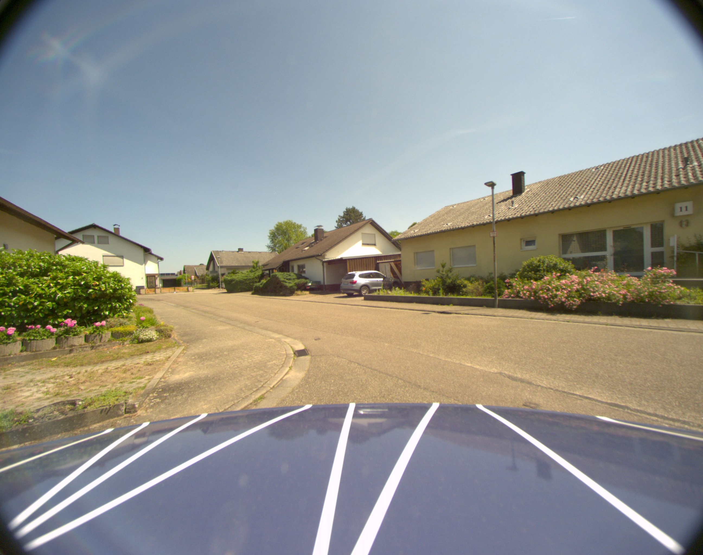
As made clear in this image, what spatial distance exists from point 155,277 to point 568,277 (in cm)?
5038

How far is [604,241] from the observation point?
10470 mm

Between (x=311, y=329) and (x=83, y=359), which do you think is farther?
(x=311, y=329)

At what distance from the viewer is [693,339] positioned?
5.25m

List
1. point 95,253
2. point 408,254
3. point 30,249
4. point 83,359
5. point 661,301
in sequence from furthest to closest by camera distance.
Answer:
point 95,253 → point 408,254 → point 30,249 → point 661,301 → point 83,359

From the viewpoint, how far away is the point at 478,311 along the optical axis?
944cm

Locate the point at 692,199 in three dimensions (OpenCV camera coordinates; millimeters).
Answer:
(11547, -2752, 8391)

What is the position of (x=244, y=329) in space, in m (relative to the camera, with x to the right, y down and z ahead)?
(-3.75, 1.72, 8.58)

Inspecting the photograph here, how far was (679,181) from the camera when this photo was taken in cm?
851

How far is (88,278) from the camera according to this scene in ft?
18.7

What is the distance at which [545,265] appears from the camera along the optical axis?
31.2 ft

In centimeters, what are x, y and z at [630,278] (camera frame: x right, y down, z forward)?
(1053, -5, 936)

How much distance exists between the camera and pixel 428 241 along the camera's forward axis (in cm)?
1668

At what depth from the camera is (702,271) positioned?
26.3ft

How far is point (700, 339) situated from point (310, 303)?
1445cm

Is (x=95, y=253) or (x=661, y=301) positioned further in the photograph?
(x=95, y=253)

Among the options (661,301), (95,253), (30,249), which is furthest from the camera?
(95,253)

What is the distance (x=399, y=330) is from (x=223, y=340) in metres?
4.96

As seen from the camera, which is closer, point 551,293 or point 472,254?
point 551,293

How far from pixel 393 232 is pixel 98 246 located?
65818 mm

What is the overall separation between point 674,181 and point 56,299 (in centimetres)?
1891

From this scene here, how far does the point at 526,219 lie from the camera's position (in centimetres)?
1216

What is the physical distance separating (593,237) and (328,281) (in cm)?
1714
